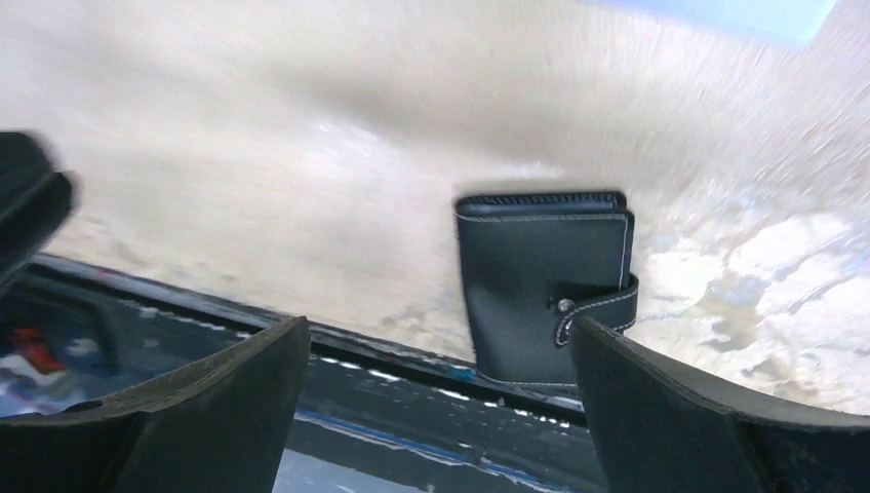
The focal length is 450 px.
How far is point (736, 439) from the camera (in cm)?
6.3
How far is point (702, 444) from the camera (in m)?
0.07
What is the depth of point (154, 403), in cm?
7.2
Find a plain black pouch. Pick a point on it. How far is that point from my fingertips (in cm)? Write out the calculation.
Where the fingertips would meet: pixel (437, 332), depth ≈ 14.8 cm
Plain black pouch: pixel (545, 241), depth ≈ 20.0 cm
Ahead = object depth - fingertip depth = 20.0 - 14.8 = 5.2 cm
Right of the fingertips ≈ 4.8 cm
Down from the fingertips ≈ -3.1 cm
Distance = √(ahead² + right² + down²) = √(5.2² + 4.8² + (-3.1)²) = 7.7 cm
